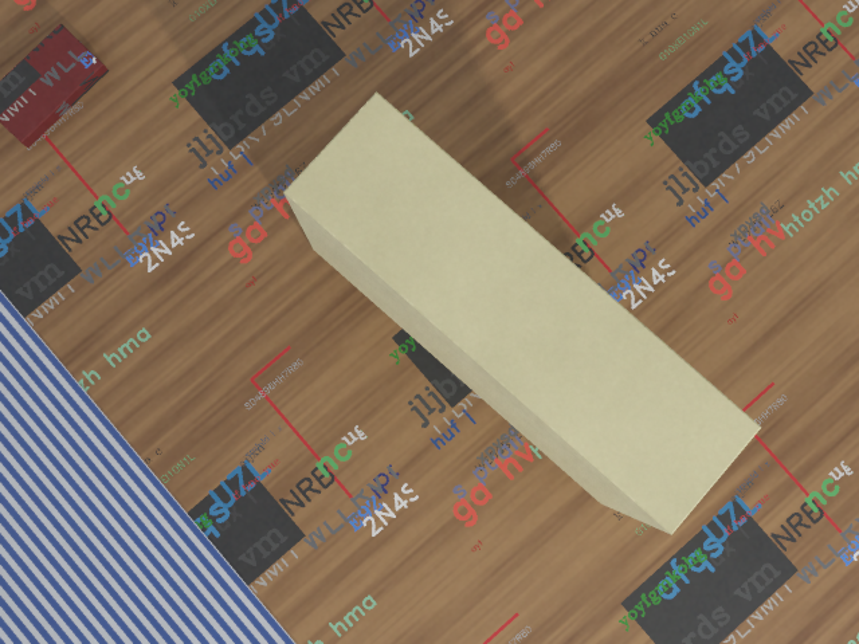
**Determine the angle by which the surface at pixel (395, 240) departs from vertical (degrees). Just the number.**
90

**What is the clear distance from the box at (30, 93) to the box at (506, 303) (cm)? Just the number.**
16.0

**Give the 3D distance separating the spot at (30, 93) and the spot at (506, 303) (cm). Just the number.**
32.0

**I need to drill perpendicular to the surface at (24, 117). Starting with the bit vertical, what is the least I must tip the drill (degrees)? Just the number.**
0

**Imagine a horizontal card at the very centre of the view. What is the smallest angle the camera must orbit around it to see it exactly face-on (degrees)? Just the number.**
6

